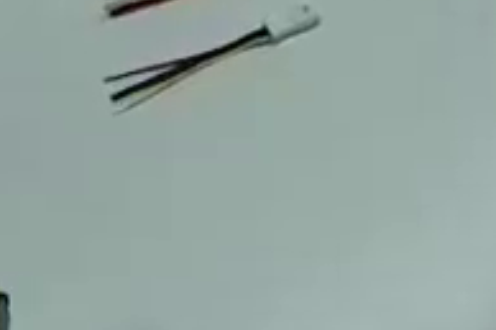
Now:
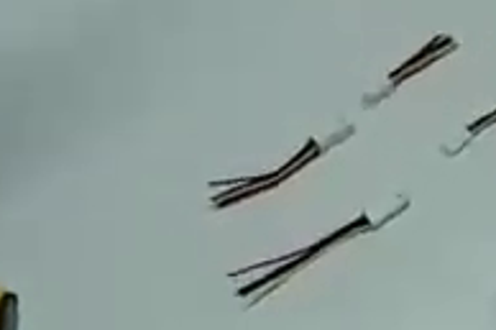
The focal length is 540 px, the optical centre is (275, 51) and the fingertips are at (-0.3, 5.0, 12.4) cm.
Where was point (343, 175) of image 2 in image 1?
out of view
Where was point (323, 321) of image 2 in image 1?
[203, 129]
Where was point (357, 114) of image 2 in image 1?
out of view
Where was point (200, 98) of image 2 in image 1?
out of view
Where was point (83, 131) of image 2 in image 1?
out of view
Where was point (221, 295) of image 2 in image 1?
[95, 98]
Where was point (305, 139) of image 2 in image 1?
out of view
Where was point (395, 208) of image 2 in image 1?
[301, 24]
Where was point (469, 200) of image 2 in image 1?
[387, 26]
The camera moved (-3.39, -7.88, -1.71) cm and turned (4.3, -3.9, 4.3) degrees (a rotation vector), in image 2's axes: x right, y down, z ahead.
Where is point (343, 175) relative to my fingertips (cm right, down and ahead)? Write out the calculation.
In image 1: out of view, so can't triangulate
Depth by eye ≈ 29.5 cm
Right of the camera ≈ 3.8 cm
Down from the camera ≈ 6.9 cm
From the fingertips = (right, down, depth) - fingertips = (3.8, 6.9, 29.5) - (-0.3, 5.0, 12.4) = (4.1, 1.9, 17.1) cm
Would the fingertips close on that exact spot? no
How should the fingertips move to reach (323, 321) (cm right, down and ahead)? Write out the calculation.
In image 1: (203, 129)
Lens distortion: too large to triangulate
Depth by eye ≈ 23.5 cm
Right of the camera ≈ 2.3 cm
Down from the camera ≈ 12.9 cm
From the fingertips = (right, down, depth) - fingertips = (2.3, 12.9, 23.5) - (-0.3, 5.0, 12.4) = (2.6, 7.9, 11.1) cm
Would the fingertips close on that exact spot? no
